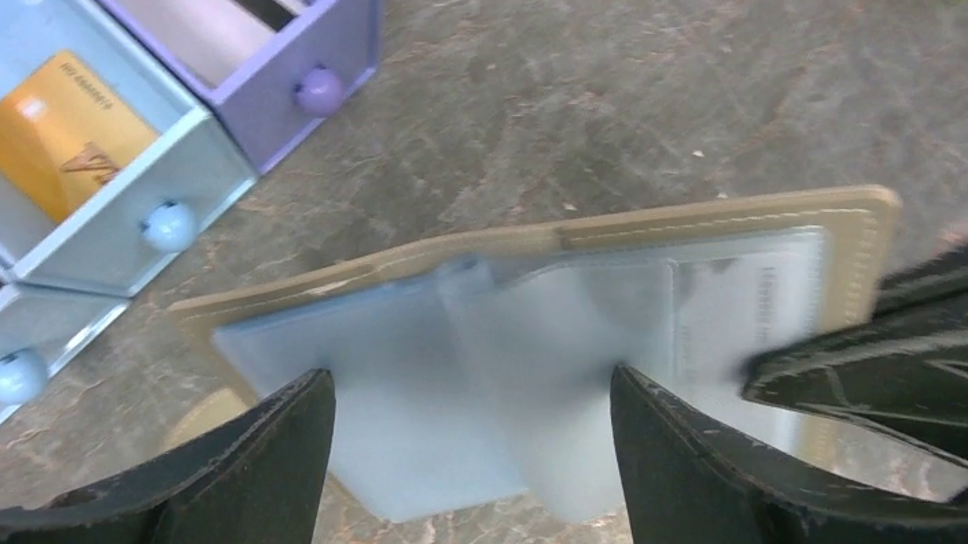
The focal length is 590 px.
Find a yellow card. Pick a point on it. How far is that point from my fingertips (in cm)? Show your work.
Where the fingertips would meet: at (470, 383), depth ≈ 14.9 cm
Yellow card: at (60, 136), depth ≈ 23.9 cm
Forward = object depth − fingertip depth = 23.9 − 14.9 = 9.0 cm
Right of the fingertips ≈ -16.8 cm
Down from the fingertips ≈ -8.9 cm
Distance = √(forward² + right² + down²) = √(9.0² + (-16.8)² + (-8.9)²) = 21.0 cm
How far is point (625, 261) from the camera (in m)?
0.124
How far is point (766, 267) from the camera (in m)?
0.124
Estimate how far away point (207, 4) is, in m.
0.250
